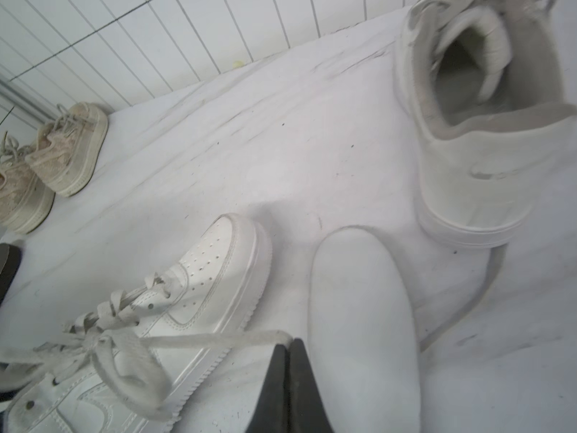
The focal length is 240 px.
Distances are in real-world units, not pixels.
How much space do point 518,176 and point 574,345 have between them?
0.121 metres

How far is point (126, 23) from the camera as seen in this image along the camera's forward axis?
43.8 centimetres

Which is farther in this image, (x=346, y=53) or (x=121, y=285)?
(x=346, y=53)

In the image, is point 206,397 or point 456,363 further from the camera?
point 206,397

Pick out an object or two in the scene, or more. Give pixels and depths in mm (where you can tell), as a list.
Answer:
- white leather lace-up shoe (193, 293)
- flat white lace (214, 340)
- flat white foam insole (360, 318): 201 mm

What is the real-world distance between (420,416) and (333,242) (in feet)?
0.443

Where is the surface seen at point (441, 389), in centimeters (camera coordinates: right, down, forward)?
(10.7, 11.2, 16.8)

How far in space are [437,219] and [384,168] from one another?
0.092 m

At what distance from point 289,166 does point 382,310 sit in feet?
0.616

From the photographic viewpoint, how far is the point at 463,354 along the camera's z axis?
172 mm

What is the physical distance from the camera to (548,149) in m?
0.112

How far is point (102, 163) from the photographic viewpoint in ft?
1.636

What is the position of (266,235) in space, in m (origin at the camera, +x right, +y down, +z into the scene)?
(-0.021, 0.017, 0.232)

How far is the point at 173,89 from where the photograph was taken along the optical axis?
0.536m

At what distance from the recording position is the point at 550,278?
0.173 meters

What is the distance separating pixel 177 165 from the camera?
1.310 feet

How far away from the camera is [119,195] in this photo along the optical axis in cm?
42.2

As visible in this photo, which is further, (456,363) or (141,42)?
(141,42)
